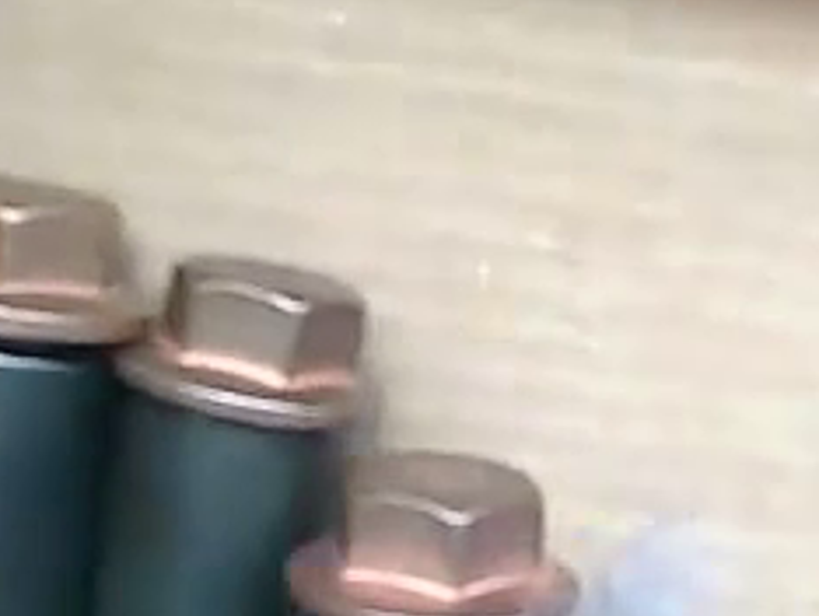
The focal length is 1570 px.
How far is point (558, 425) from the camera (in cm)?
13.9
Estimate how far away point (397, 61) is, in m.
0.134
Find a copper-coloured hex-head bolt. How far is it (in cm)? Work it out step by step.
Pixel: (253, 344)
Opposite edges: (157, 322), (359, 363)
Size in pixels = sqrt((359 - 157)**2 + (363 - 322)**2) = 206 px
Actual size ~ 1.5 cm
Distance = focal length * actual size / size in pixels = 1570 * 1.5 / 206 = 11.4 cm
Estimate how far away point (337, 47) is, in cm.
13.3
